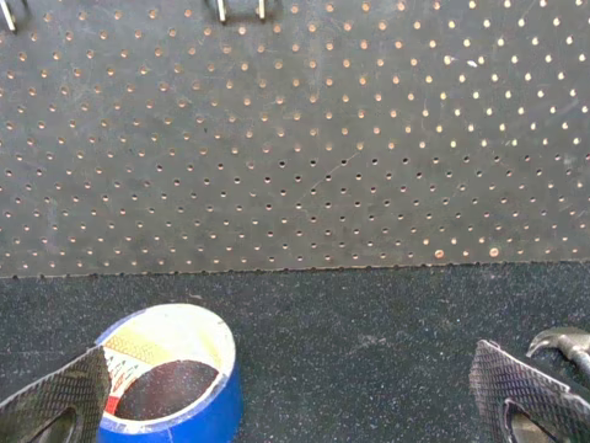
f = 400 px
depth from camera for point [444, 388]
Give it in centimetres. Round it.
27
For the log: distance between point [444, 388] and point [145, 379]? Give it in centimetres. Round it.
20
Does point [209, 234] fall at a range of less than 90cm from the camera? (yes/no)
yes
